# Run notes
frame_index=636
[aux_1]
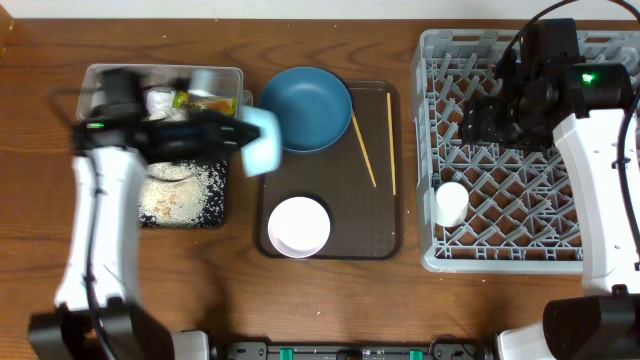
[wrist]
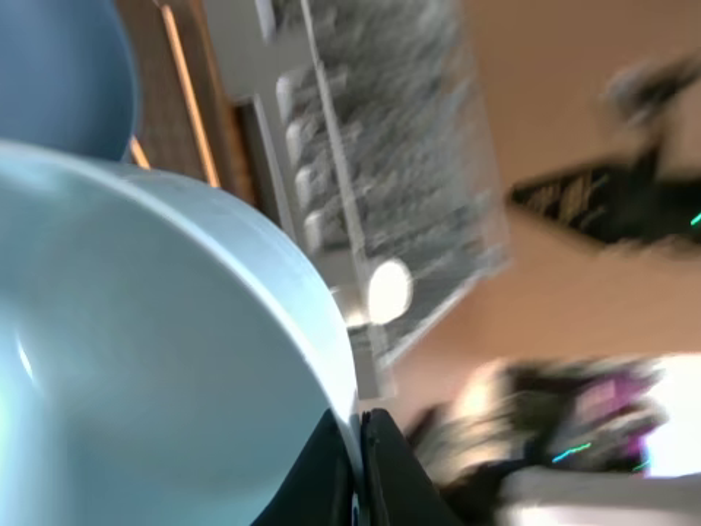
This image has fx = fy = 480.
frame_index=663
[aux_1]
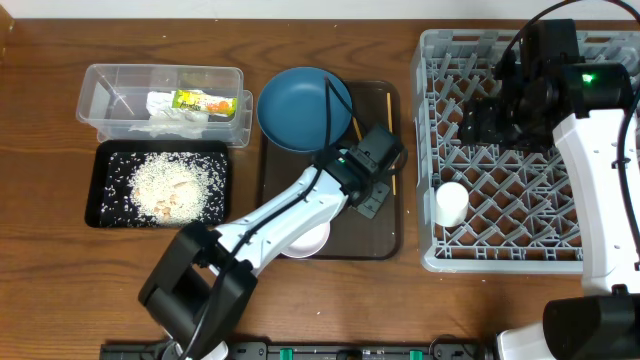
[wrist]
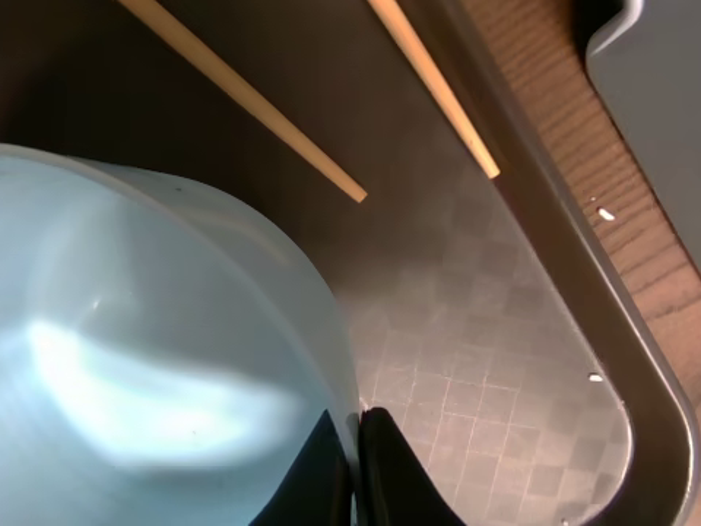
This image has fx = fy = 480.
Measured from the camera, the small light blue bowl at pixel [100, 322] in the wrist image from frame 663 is 135 mm away.
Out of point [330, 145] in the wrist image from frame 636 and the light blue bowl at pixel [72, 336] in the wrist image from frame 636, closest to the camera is the light blue bowl at pixel [72, 336] in the wrist image from frame 636.
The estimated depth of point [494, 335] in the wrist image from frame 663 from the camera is 161 mm.
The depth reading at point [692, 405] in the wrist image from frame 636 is 2578 mm.
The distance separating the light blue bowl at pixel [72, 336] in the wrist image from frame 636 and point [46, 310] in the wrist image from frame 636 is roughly 11 mm.
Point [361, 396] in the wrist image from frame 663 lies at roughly 163 mm from the camera.
